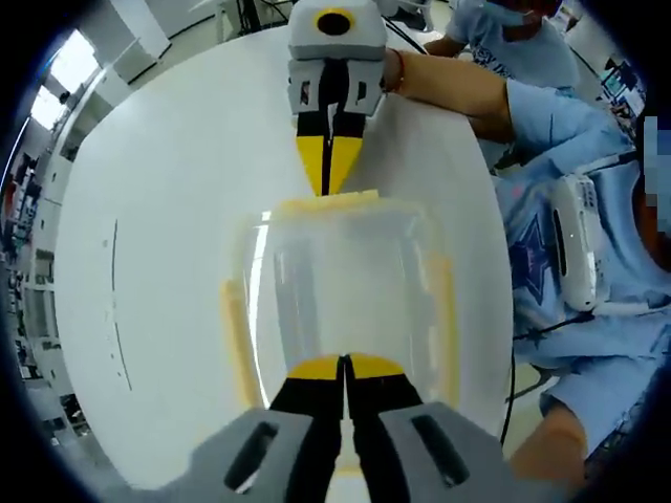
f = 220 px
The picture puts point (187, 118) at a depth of 25 centimetres.
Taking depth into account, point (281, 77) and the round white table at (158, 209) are 27 centimetres apart.
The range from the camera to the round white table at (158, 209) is 23 centimetres.
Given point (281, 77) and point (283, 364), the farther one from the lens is point (281, 77).
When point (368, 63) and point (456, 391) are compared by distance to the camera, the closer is point (368, 63).
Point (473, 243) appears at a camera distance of 21 centimetres.
